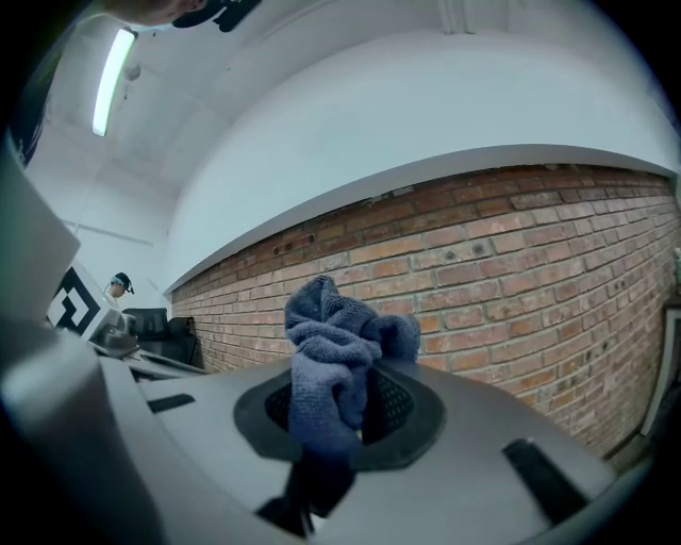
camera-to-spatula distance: Not in the image.
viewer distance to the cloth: 7.4 centimetres.
